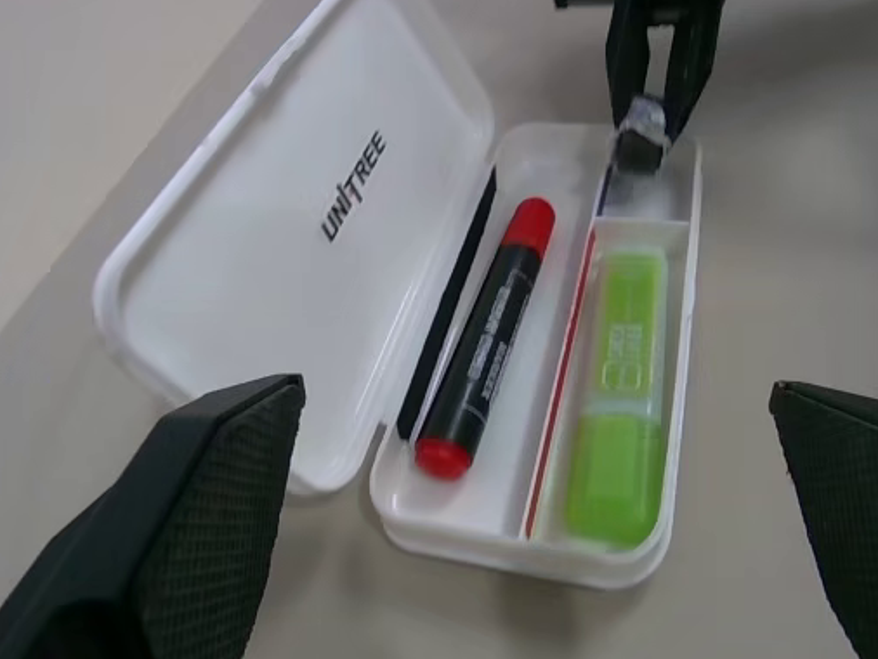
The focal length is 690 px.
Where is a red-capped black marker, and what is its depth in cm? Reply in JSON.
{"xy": [453, 425], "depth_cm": 22.5}
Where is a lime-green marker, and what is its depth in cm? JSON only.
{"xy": [616, 477], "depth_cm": 20.7}
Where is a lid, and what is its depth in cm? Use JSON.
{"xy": [295, 250], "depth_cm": 21.5}
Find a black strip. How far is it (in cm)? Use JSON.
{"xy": [419, 385], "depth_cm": 24.9}
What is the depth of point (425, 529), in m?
0.209
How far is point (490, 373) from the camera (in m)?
0.238
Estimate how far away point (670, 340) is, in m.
0.242
